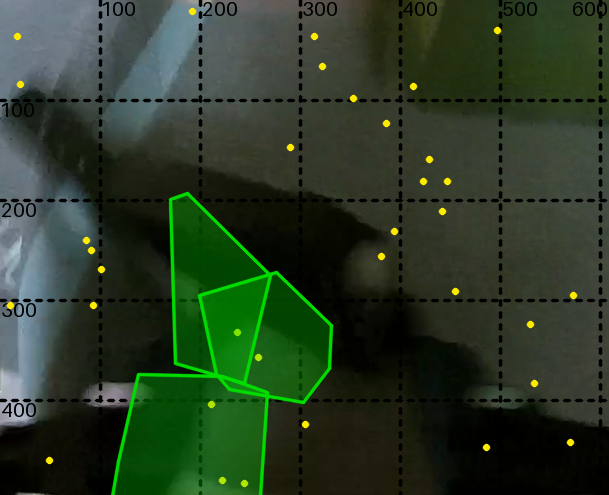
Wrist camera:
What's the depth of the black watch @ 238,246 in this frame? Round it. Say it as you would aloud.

eleven centimetres

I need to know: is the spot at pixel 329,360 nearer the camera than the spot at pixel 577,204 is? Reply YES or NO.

YES

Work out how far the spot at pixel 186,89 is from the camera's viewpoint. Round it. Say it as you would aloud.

fifteen centimetres

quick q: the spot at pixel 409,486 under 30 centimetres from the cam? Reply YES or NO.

YES

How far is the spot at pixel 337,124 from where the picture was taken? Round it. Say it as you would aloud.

fifteen centimetres

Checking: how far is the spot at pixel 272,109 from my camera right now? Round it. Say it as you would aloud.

fifteen centimetres

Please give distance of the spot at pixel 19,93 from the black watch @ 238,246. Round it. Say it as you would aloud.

eleven centimetres

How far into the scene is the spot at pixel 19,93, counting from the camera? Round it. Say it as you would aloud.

fourteen centimetres

